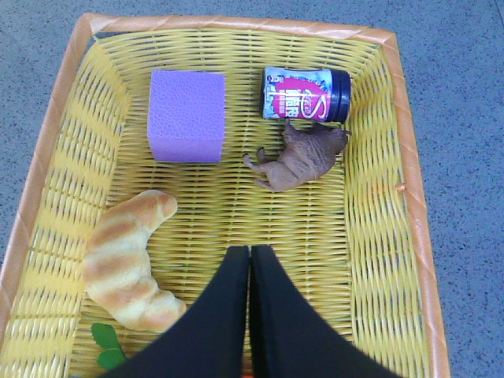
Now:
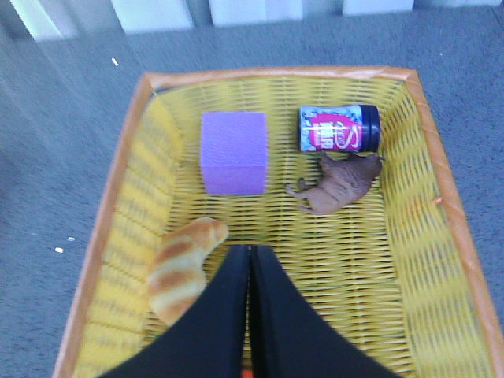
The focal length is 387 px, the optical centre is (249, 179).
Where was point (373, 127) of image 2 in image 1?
[343, 96]
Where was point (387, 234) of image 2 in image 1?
[345, 213]
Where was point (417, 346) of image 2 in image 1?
[361, 332]
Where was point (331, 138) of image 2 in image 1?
[297, 106]
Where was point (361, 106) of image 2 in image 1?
[333, 72]
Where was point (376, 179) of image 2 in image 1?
[340, 153]
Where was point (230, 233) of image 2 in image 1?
[180, 206]
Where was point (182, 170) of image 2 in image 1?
[127, 130]
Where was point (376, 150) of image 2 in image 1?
[343, 121]
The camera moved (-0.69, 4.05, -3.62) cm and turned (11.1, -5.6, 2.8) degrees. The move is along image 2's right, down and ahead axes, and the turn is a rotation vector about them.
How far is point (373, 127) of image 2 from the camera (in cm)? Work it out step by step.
In image 1: (343, 96)
Lens distortion: small
Without the rotation = (343, 96) rotated by (-11.1, 5.6, -2.8) degrees = (379, 166)
Shift in y = 166 - 127 = 39 px
Pixels from centre = 166 - 179 = -13 px
Depth = (focal length * move down - pixels from centre * move ahead) / shift = (387 * 4.05 - (-13) * (-3.62)) / 39 = (1567.35 - 47.06) / 39 = 1520.29 / 39 = 39.0 cm
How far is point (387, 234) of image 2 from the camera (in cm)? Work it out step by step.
In image 1: (345, 213)
Lens distortion: small
Without the rotation = (345, 213) rotated by (-11.1, 5.6, -2.8) degrees = (394, 287)
Shift in y = 287 - 234 = 53 px
Pixels from centre = 287 - 179 = 108 px
Depth = (focal length * move down - pixels from centre * move ahead) / shift = (387 * 4.05 - 108 * (-3.62)) / 53 = (1567.35 - (-390.96)) / 53 = 1958.31 / 53 = 36.9 cm
